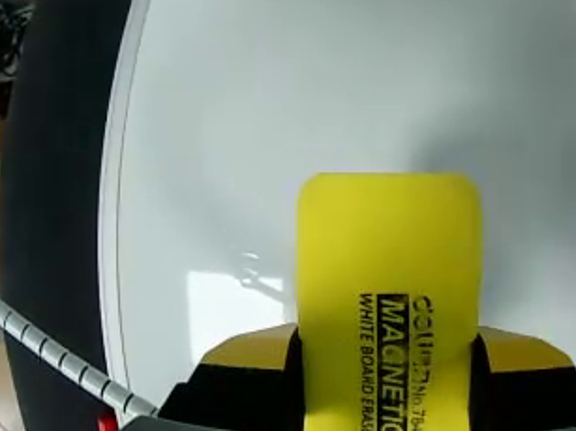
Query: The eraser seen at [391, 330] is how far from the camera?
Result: 9.6 centimetres
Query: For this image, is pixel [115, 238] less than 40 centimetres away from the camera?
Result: Yes
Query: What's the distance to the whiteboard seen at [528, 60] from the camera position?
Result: 18.6 centimetres
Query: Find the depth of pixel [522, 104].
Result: 18.7 centimetres
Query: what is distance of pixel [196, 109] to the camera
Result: 23.2 centimetres
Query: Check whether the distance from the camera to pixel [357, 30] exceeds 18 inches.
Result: No
